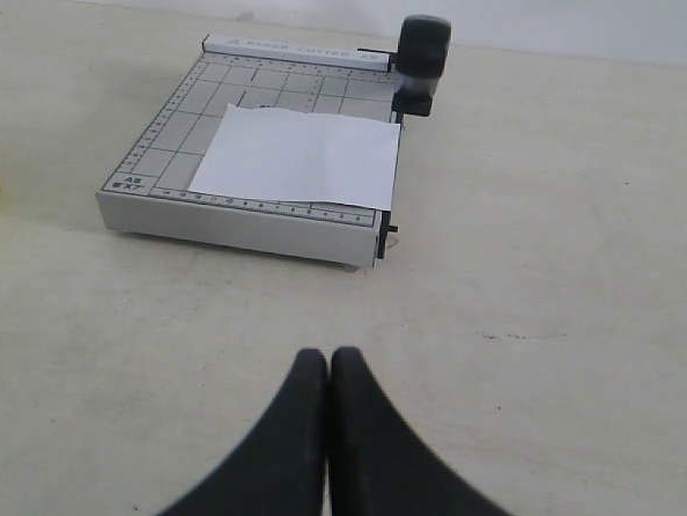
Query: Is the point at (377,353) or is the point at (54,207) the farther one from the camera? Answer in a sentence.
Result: That's the point at (54,207).
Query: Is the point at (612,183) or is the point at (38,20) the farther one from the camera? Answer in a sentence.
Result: That's the point at (38,20).
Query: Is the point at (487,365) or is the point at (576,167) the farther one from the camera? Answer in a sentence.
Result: That's the point at (576,167).
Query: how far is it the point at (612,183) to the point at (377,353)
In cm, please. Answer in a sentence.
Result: I'd say 25.0 cm.
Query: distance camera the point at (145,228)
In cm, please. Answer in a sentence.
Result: It's about 36.8 cm away.
